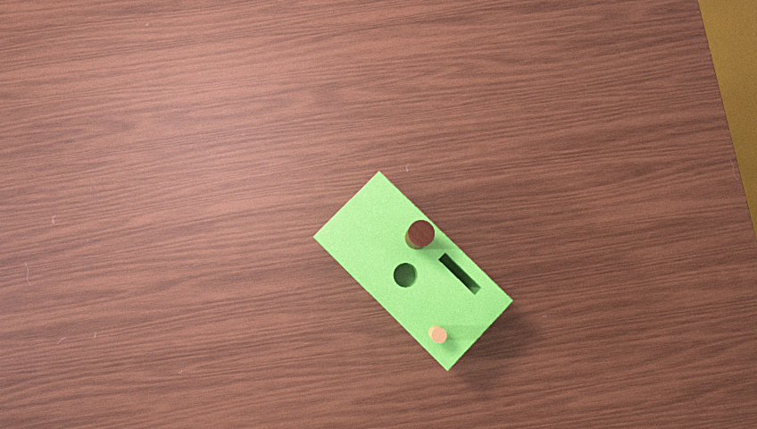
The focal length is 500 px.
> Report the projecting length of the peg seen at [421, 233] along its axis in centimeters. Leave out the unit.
3
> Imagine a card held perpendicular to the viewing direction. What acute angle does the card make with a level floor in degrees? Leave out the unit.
7
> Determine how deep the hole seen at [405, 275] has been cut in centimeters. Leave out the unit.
2
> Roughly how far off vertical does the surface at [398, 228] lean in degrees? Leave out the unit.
90
